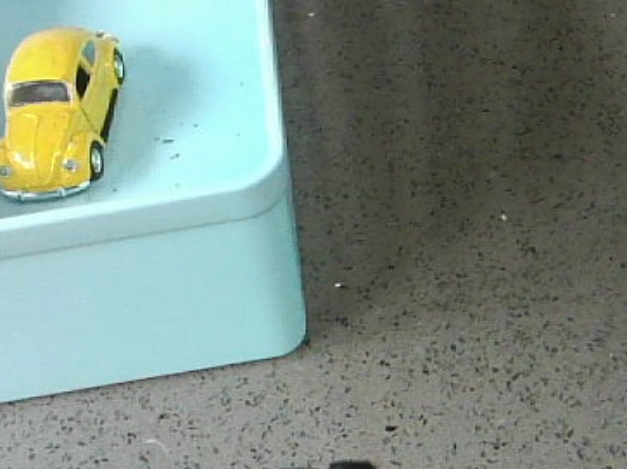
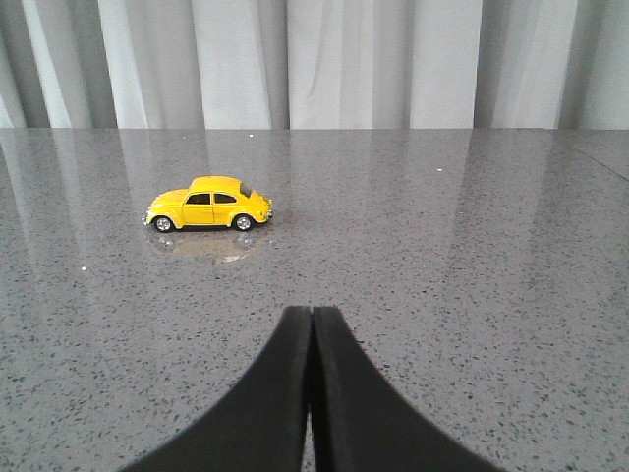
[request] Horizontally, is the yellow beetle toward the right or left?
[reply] left
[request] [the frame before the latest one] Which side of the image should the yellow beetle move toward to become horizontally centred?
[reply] right
